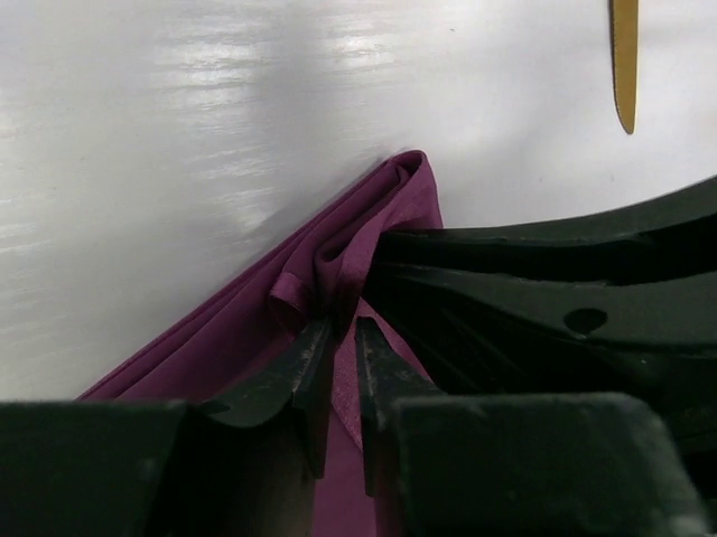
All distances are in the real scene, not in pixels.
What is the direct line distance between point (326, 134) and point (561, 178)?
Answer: 0.133m
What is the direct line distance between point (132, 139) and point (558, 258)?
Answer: 0.118m
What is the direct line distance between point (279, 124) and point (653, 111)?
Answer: 0.221m
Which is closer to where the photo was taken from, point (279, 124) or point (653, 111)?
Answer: point (279, 124)
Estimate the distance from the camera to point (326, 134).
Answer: 0.142m
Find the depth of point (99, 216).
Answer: 0.115m
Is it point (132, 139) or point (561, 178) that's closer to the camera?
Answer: point (132, 139)
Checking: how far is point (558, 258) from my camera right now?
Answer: 0.121m
